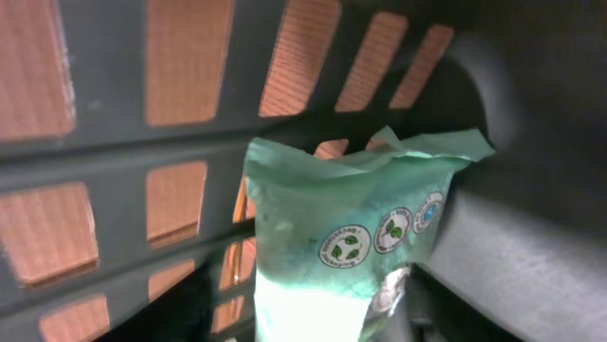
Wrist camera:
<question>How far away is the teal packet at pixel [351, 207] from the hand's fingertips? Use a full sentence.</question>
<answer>The separation between the fingertips and the teal packet at pixel [351, 207] measures 3.1 centimeters.</answer>
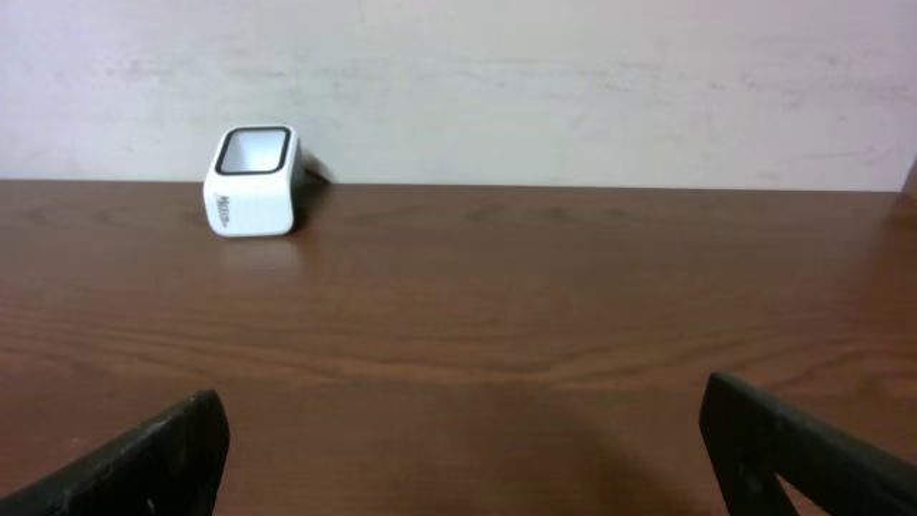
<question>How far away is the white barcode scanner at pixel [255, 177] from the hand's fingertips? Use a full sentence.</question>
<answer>The separation between the fingertips and the white barcode scanner at pixel [255, 177] measures 43.9 centimeters.</answer>
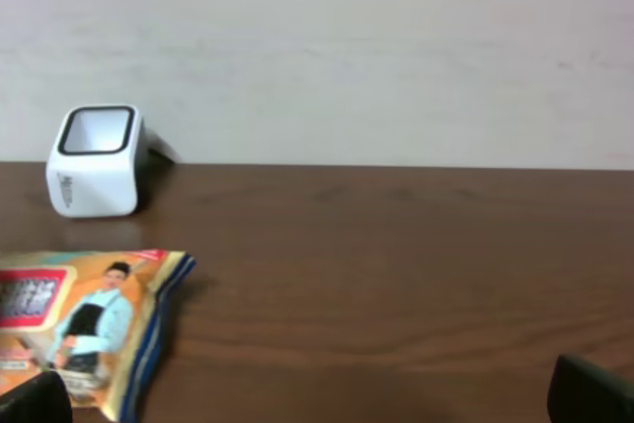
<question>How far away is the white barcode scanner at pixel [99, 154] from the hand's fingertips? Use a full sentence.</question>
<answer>The separation between the fingertips and the white barcode scanner at pixel [99, 154] measures 44.6 centimeters.</answer>
